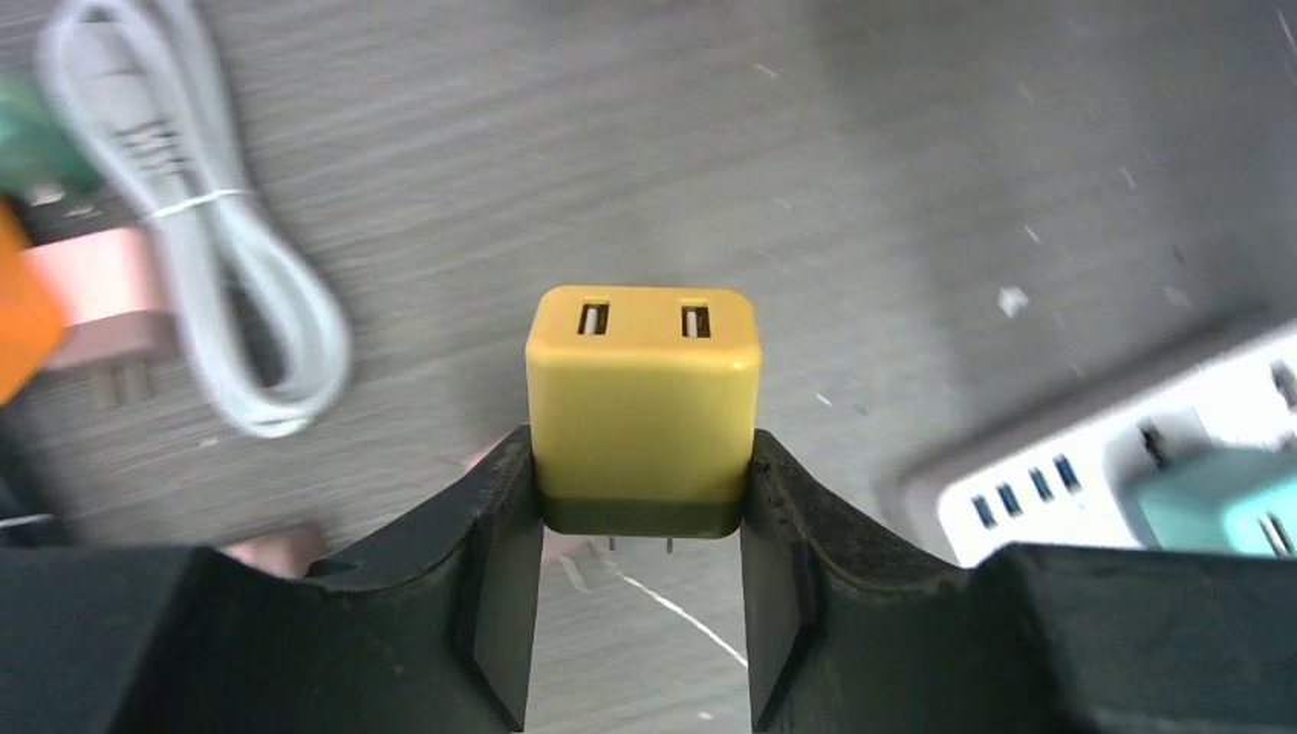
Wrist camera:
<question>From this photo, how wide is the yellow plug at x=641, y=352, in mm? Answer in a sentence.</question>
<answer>It measures about 39 mm.</answer>
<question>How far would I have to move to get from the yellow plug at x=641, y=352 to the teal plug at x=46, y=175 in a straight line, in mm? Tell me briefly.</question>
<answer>Around 260 mm.</answer>
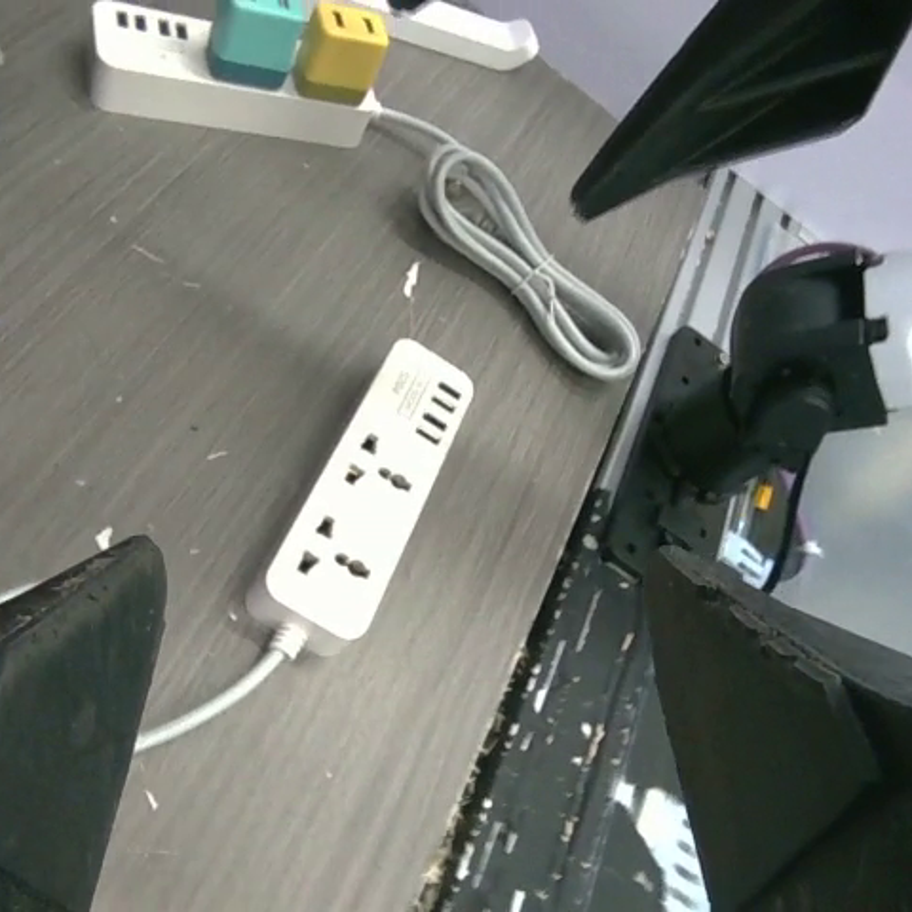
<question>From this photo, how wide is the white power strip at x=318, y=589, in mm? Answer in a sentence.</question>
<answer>It measures about 48 mm.</answer>
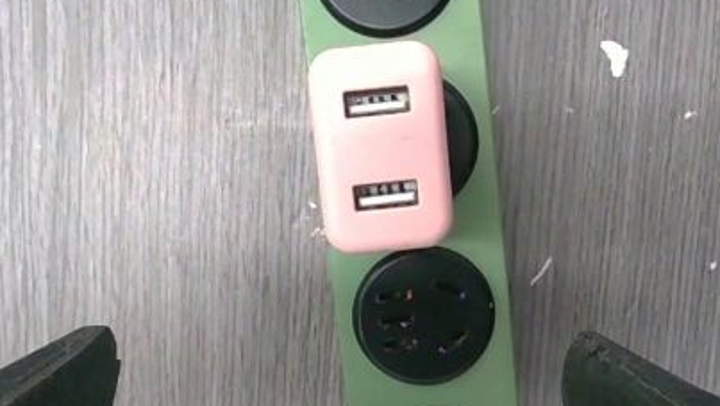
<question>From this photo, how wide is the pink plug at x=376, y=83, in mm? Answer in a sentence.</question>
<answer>It measures about 25 mm.</answer>
